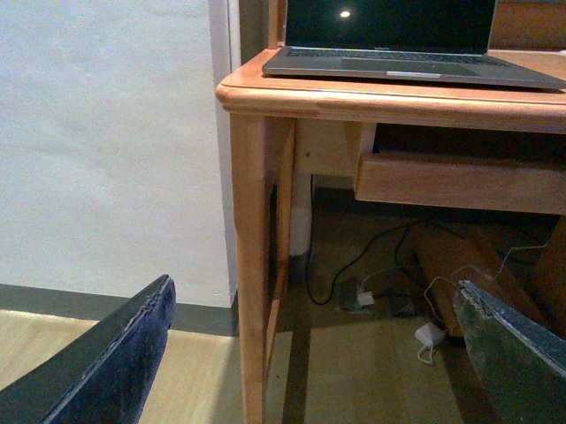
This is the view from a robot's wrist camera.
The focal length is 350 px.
How far are the gripper fingertips from the desk leg at [250, 154]?
=> 0.28m
